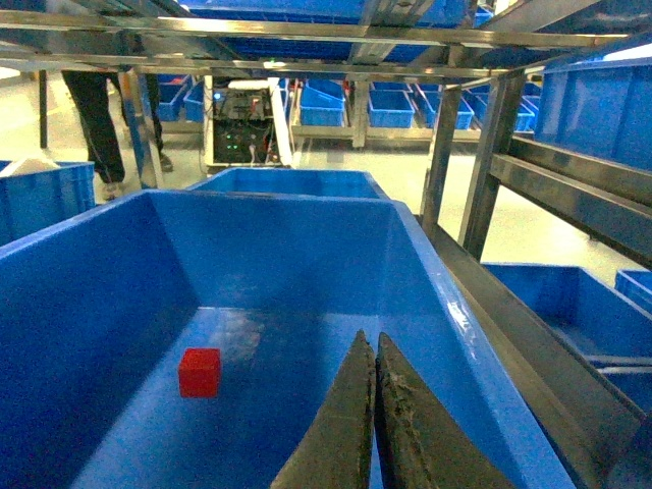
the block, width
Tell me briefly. Looks like 1.6 in.
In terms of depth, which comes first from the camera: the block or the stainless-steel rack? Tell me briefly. The block.
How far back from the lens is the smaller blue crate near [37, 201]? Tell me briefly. Approximately 31.0 in.
